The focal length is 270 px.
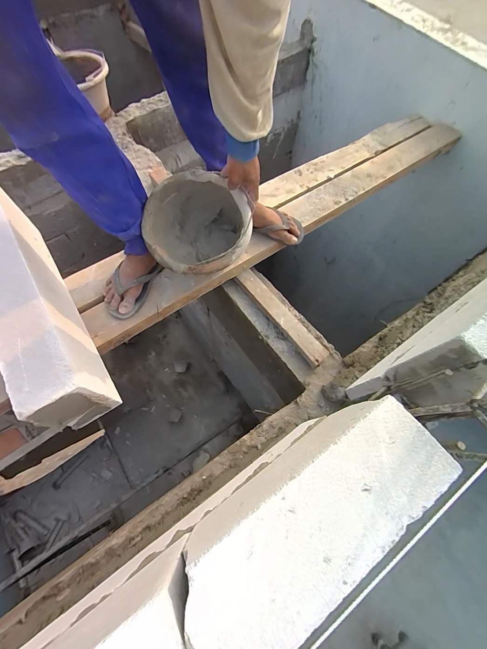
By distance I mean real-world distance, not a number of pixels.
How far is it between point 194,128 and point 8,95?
336 millimetres

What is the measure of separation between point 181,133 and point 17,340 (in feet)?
4.123

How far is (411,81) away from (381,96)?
0.158 meters

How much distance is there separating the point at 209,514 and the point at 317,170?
106.1cm

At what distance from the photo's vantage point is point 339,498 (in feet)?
0.891

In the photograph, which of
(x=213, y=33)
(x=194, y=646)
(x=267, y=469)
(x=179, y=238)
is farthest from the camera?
(x=179, y=238)

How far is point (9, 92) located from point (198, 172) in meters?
0.343

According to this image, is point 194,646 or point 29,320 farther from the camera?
point 29,320

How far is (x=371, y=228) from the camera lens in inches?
64.41

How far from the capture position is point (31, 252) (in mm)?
616

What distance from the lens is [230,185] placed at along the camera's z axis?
573 mm

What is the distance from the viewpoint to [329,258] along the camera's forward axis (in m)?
2.068

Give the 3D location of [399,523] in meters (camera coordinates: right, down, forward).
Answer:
(0.150, 0.192, 0.264)

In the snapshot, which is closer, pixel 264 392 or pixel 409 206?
pixel 264 392

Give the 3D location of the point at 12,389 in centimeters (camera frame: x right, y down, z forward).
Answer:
(-37.4, 10.5, 44.4)

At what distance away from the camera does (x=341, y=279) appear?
203.9 cm

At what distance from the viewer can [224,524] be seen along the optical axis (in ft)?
1.342

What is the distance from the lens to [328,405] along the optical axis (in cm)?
72.9

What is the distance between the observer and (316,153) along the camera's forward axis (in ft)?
5.462

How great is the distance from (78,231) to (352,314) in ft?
6.078

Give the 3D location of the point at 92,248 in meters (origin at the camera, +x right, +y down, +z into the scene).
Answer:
(-0.841, -0.422, 1.530)

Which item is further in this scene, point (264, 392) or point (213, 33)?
point (264, 392)

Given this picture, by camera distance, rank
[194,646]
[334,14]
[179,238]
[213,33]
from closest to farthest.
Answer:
[194,646]
[213,33]
[179,238]
[334,14]
